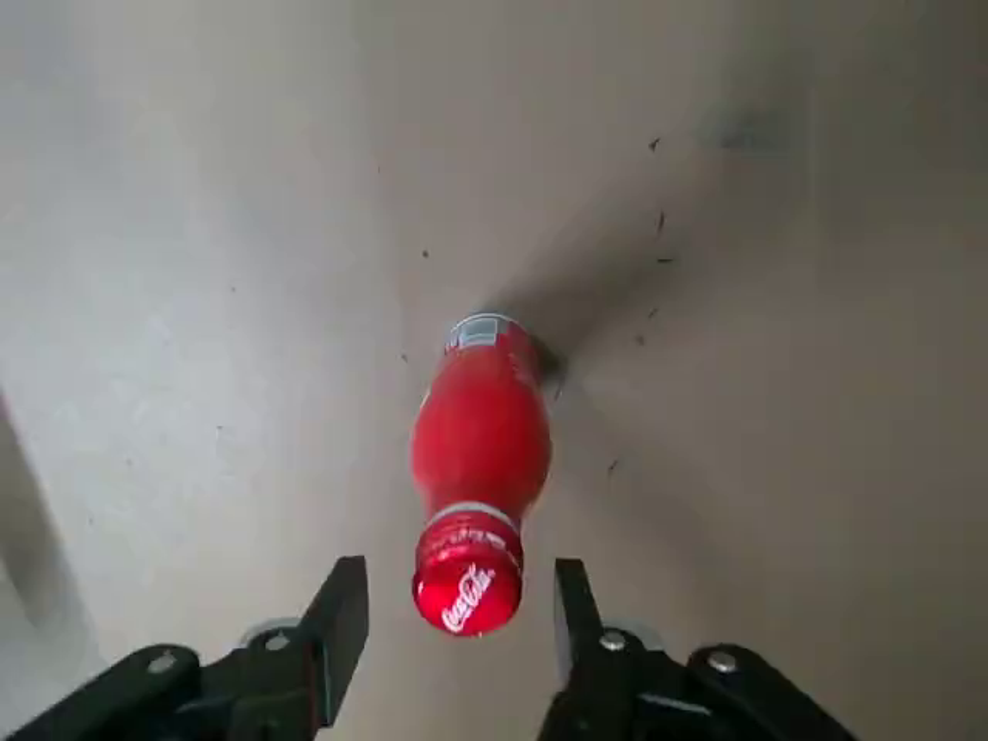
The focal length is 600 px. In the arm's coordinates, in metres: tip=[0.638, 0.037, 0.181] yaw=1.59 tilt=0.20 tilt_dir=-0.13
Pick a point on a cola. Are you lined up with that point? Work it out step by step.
Cola: pixel (480, 448)
Going straight down, the gripper lands at: (463, 582)
Error right in the picture ≈ 0.002 m
Error up in the picture ≈ 0.020 m
Picture right, in the arm's axes = (cos(yaw), sin(yaw)) = (cos(1.59), sin(1.59)) = (-0.019, 1.000)
Picture up, in the arm's axes = (-sin(yaw), cos(yaw)) = (-1.000, -0.019)
Move = error right × picture right + error up × picture up = 0.002 × (-0.019, 1.000) + 0.020 × (-1.000, -0.019) = (-0.020, 0.002) m
Goal = tip + move = (0.638, 0.037) + (-0.020, 0.002) = (0.618, 0.039) m
Length of the move = √((-0.020)² + 0.002²) = 0.02010 m
Lined up (within 0.02 m)? 0.02010 ≥ 0.02, so no
